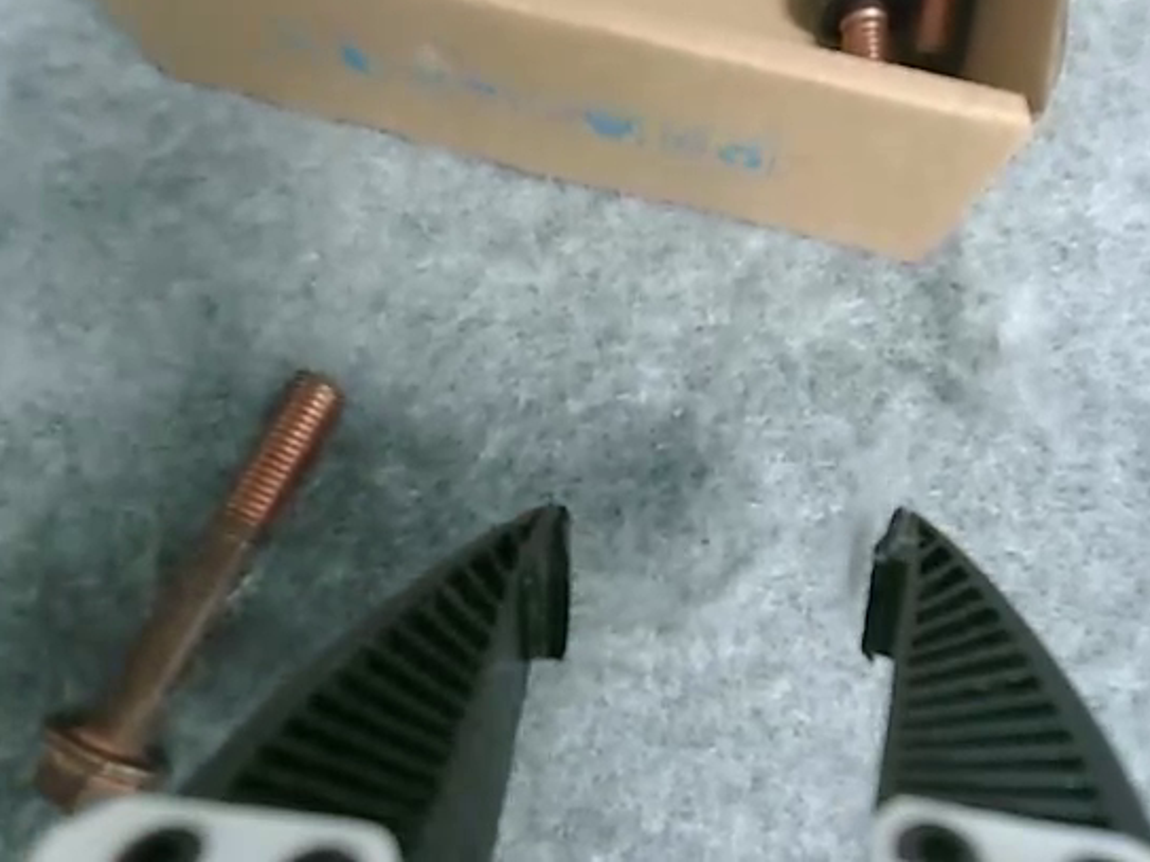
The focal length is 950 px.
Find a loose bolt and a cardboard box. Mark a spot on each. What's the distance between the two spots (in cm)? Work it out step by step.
Loose bolt: at (202, 575), depth ≈ 15.4 cm
Cardboard box: at (572, 58), depth ≈ 14.5 cm
Offset in the image plane ≈ 10.0 cm
Depth offset = 15.4 - 14.5 = 0.9 cm
Distance = √(offset in the image plane² + depth offset²) = √(10.0² + 0.9²) = 10.0 cm
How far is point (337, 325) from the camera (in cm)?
17.4
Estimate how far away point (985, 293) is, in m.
0.179
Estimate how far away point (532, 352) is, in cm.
17.3
